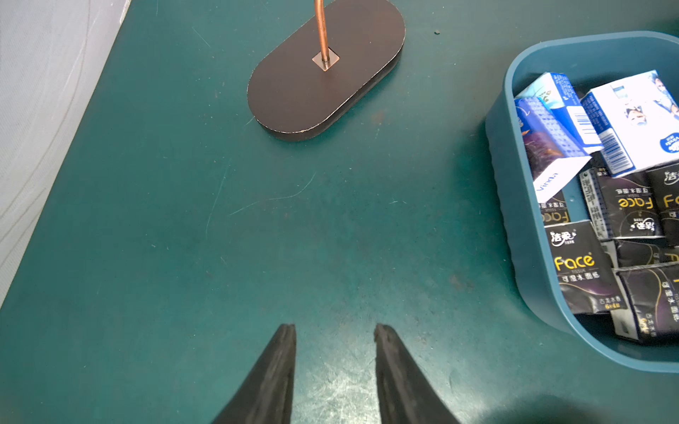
the blue-grey storage box seen at (595, 59) left-right offset (cm; positive means right)	23.8
camera depth of the blue-grey storage box seen at (595, 59) (cm)	21.7
